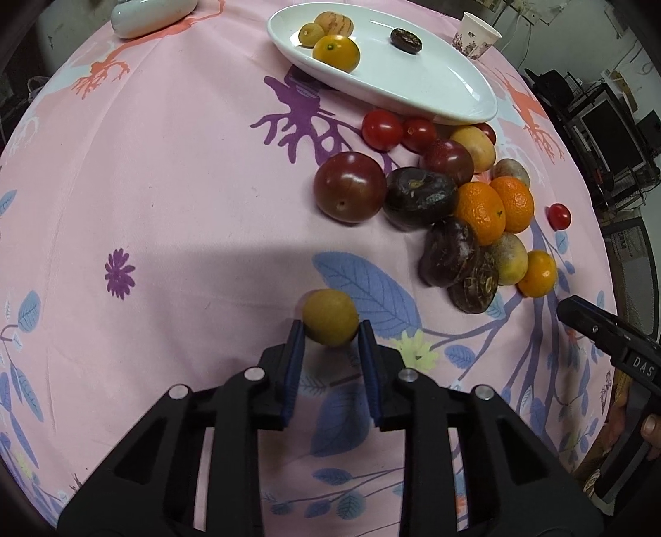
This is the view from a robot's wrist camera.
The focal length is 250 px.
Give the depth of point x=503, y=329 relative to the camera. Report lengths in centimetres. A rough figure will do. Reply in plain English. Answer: The distance between the lens and point x=503, y=329 is 16 cm.
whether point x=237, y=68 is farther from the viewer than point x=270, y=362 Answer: yes
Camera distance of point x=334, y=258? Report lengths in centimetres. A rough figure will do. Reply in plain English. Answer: In this image, the depth of point x=334, y=258 is roughly 14 cm.
